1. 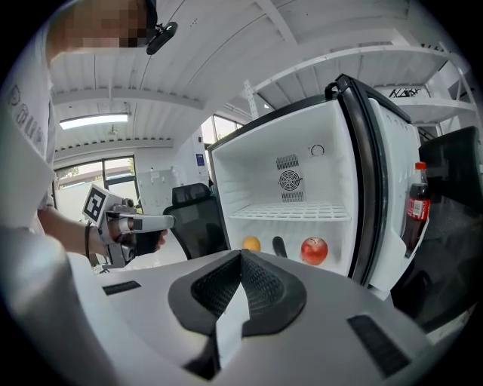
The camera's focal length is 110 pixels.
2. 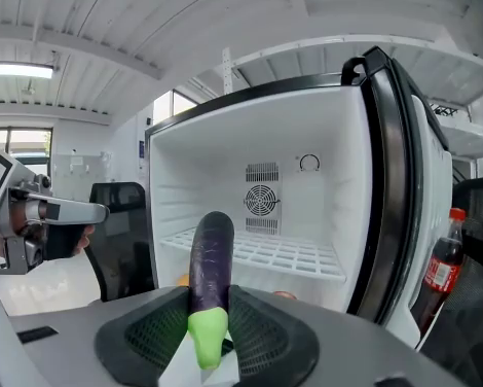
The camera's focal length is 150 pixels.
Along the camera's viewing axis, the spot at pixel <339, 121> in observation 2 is 23.1 cm out.
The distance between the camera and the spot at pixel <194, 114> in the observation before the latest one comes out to 216.5 cm.
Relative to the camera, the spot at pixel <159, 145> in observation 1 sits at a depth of 287.6 cm.
